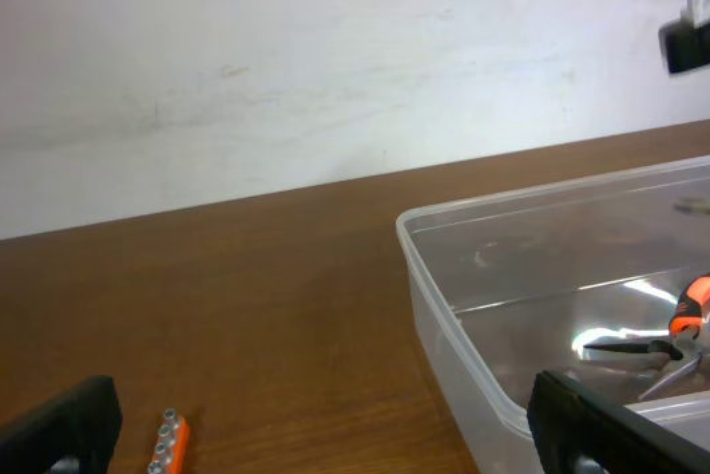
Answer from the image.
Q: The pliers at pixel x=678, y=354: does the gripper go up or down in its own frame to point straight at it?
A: Down
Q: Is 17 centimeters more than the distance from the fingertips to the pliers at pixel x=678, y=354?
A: No
